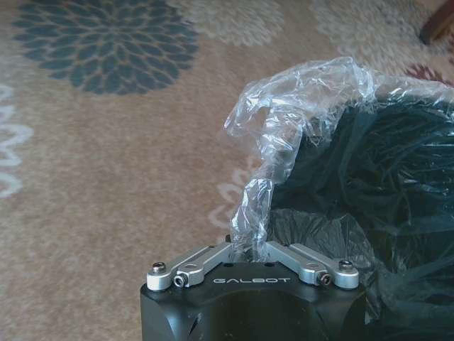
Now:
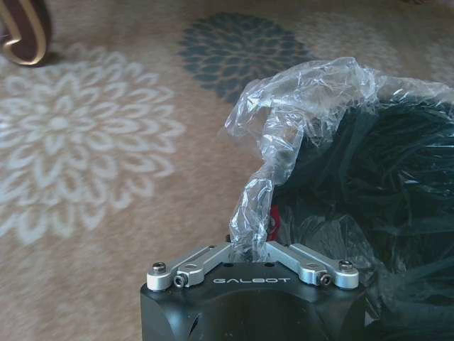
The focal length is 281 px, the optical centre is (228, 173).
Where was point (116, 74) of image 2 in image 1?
out of view
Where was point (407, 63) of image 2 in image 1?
[291, 17]
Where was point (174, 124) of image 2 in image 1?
[17, 129]
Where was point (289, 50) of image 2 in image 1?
[159, 18]
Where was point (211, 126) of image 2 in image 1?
[67, 122]
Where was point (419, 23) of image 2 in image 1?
out of view
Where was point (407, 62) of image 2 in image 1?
[291, 16]
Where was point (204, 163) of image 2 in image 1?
[62, 169]
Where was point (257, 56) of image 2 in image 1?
[121, 29]
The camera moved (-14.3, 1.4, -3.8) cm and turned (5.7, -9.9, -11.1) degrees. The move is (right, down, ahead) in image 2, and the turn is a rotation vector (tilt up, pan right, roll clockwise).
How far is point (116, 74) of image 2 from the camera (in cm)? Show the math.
Same point in image 1: out of view, so can't triangulate
Depth by eye ~ 59.3 cm
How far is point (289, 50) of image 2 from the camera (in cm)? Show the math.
Same point in image 1: (159, 18)
Lens distortion: small
Corrected for the turn = (159, 18) rotated by (-5.7, 9.9, 11.1) degrees = (237, 50)
Parallax in x = 237 - 289 = -52 px
Pixels from centre = 237 - 228 = 9 px
Depth = (focal length * move right - pixels from centre * move ahead) / parallax = (281 * (-14.3) - 9 * (-3.8)) / (-52) = (-4018.3 - (-34.2)) / (-52) = -3984.1 / (-52) = 76.6 cm
